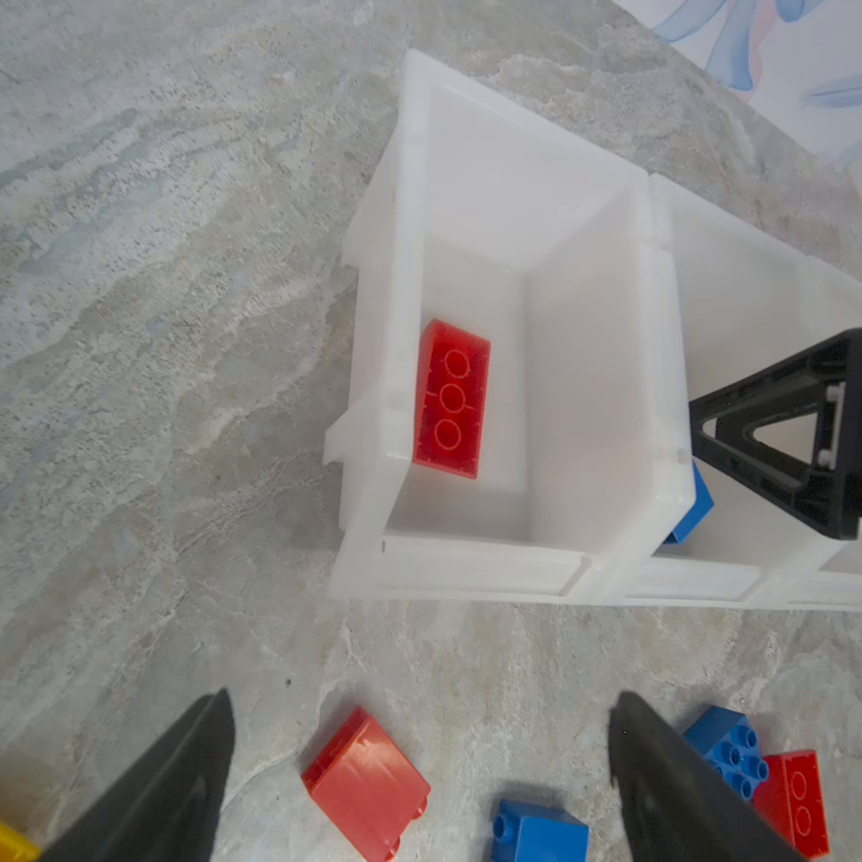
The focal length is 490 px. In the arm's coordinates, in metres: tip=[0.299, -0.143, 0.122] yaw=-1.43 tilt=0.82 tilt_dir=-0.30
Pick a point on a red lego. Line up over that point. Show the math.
Red lego: pixel (366, 785)
Where the gripper would land: (298, 649)
Error right in the image ≈ 0.024 m
Error up in the image ≈ -0.044 m
Image right, in the arm's axes = (cos(yaw), sin(yaw)) = (cos(-1.43), sin(-1.43)) = (0.140, -0.990)
Image up, in the arm's axes = (-sin(yaw), cos(yaw)) = (0.990, 0.140)
Move = error right × image right + error up × image up = 0.024 × (0.140, -0.990) + (-0.044) × (0.990, 0.140) = (-0.040, -0.030) m
Target = tip + move = (0.299, -0.143) + (-0.040, -0.030) = (0.259, -0.173) m
Length of the move = √((-0.040)² + (-0.030)²) = 0.050 m
Lined up before the move (within 0.02 m)? 0.050 ≥ 0.02, so no
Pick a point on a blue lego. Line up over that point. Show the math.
Blue lego: pixel (539, 833)
Where the gripper would land: (298, 649)
Error right in the image ≈ 0.102 m
Error up in the image ≈ -0.073 m
Image right, in the arm's axes = (cos(yaw), sin(yaw)) = (cos(-1.43), sin(-1.43)) = (0.140, -0.990)
Image up, in the arm's axes = (-sin(yaw), cos(yaw)) = (0.990, 0.140)
Move = error right × image right + error up × image up = 0.102 × (0.140, -0.990) + (-0.073) × (0.990, 0.140) = (-0.058, -0.111) m
Target = tip + move = (0.299, -0.143) + (-0.058, -0.111) = (0.241, -0.254) m
Length of the move = √((-0.058)² + (-0.111)²) = 0.125 m
Lined up before the move (within 0.02 m)? 0.125 ≥ 0.02, so no
